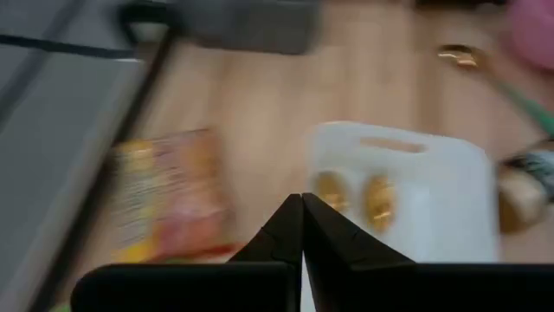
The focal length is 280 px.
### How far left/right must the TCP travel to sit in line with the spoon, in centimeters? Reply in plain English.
With respect to the gripper tips, the lateral displacement of the spoon is 22.7 cm to the right.

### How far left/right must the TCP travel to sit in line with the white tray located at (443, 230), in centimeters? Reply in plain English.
The lateral shift required before the jaws line up with the white tray is 13.8 cm to the right.

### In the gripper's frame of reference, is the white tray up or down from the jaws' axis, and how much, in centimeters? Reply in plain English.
To line the gripper up with the white tray in its own frame, it must move 9.1 cm down.

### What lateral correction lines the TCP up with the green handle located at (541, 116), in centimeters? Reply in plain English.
The sideways correction needed to align the end effector with the green handle located at (541, 116) is 28.4 cm to the right.

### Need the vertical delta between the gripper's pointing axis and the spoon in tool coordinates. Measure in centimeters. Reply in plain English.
For the arm to point straight at the spoon, its up/down shift in the gripper's own frame is 5.7 cm up.

